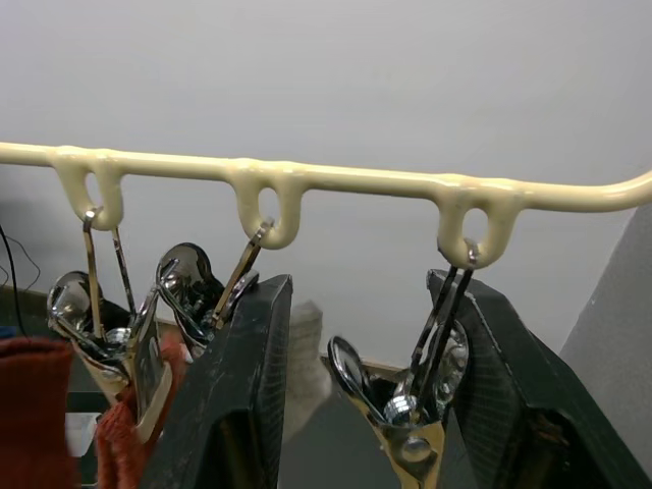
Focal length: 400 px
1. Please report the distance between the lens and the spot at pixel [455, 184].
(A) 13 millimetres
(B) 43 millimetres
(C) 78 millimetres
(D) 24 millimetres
(C)
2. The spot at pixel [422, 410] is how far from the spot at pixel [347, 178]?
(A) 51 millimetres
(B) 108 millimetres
(A)
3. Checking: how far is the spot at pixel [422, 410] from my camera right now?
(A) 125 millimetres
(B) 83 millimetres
(B)
